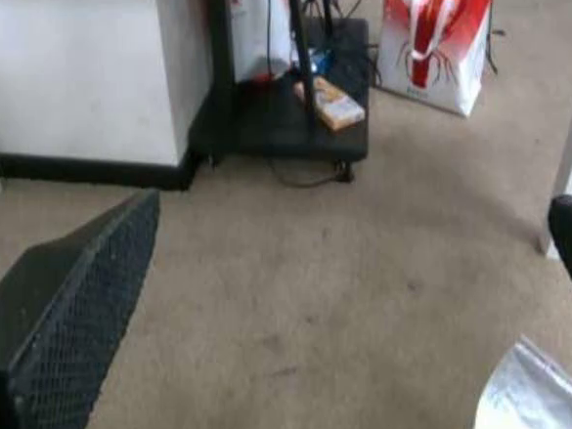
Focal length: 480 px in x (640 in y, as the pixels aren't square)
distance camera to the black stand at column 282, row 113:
115.4 centimetres.
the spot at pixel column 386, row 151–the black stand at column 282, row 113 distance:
27.2 centimetres.
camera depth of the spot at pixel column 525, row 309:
82.9 centimetres.
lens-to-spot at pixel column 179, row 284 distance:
89.4 centimetres.
